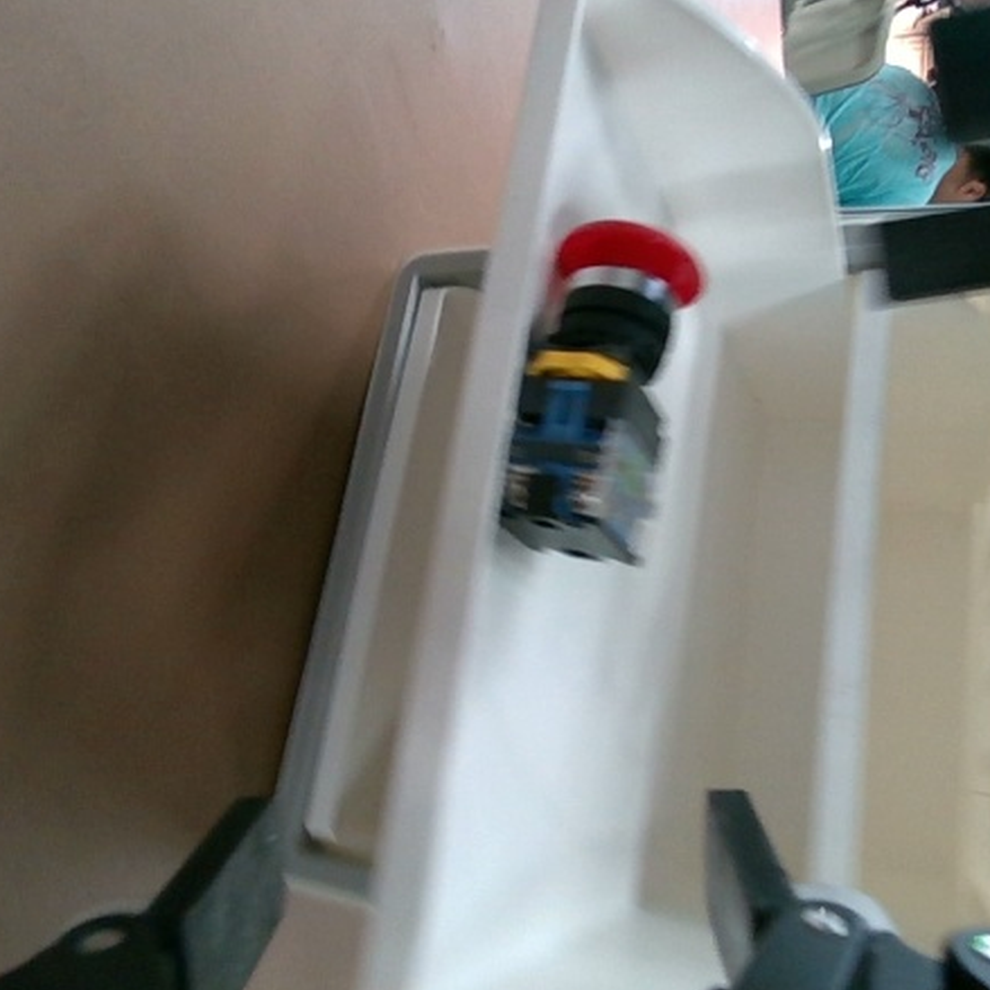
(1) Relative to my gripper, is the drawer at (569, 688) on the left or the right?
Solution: Right
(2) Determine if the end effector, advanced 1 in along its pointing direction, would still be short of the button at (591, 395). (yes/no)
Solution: Yes
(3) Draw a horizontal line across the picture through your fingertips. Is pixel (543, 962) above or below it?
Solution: Below
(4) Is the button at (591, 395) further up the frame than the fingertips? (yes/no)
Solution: Yes
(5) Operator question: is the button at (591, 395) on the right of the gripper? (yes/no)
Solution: Yes
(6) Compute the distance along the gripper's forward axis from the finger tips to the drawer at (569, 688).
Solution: 0.11 m
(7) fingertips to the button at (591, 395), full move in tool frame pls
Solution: Right: 0.02 m, then up: 0.08 m, then forward: 0.05 m
